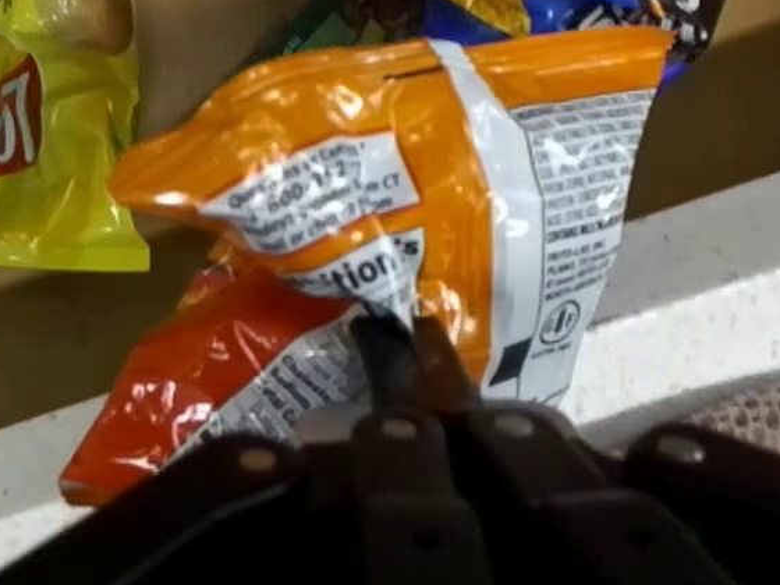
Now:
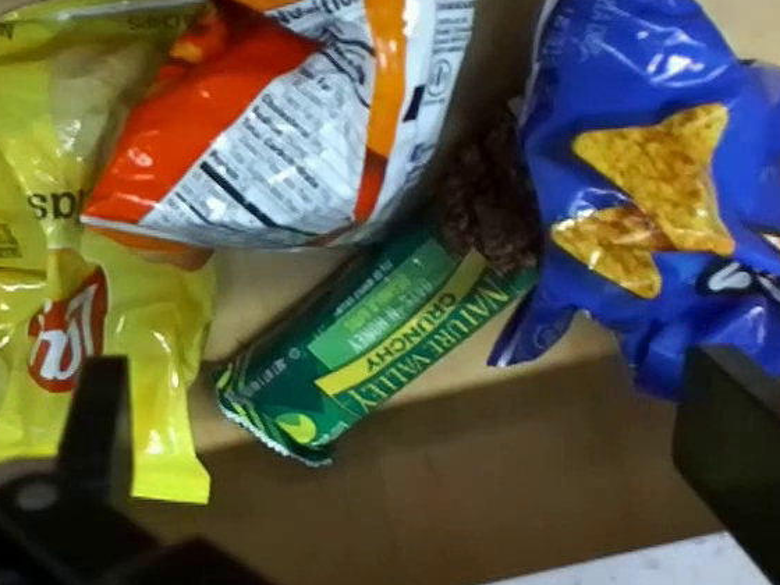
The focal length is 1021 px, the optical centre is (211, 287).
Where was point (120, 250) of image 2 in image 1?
[47, 36]
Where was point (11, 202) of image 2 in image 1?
out of view
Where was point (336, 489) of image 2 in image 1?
hidden
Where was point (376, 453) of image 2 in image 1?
hidden
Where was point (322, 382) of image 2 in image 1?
hidden
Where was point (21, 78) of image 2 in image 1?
out of view
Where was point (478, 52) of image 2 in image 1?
out of view
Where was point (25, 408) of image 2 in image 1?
out of view
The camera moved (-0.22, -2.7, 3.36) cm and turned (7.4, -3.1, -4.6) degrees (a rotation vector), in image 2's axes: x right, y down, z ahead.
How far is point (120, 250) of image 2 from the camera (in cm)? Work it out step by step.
In image 1: (47, 36)
Lens distortion: small
Without the rotation = (47, 36) rotated by (-7.4, 3.1, 4.6) degrees = (121, 164)
Parallax in y = 164 - 250 = -86 px
Pixels from centre = 164 - 287 = -123 px
Depth = (focal length * move down - pixels from centre * move ahead) / parallax = (1021 * (-2.7) - (-123) * 3.36) / (-86) = (-2756.7 - (-413.28)) / (-86) = -2343.42 / (-86) = 27.2 cm
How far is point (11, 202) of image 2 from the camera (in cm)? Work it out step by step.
In image 1: out of view, so can't triangulate
Depth ~ 27.6 cm
